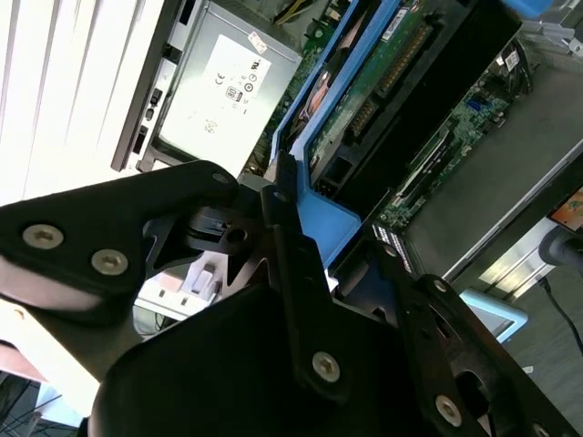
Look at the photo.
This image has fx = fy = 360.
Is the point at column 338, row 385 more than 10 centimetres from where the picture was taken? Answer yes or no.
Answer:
No
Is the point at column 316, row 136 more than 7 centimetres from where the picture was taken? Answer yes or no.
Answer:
Yes
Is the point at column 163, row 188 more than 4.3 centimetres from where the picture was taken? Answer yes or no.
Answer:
Yes
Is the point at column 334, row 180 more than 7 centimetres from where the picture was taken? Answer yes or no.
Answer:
Yes
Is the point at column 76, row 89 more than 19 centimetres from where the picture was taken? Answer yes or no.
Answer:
Yes
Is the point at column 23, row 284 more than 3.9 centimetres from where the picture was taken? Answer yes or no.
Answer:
Yes
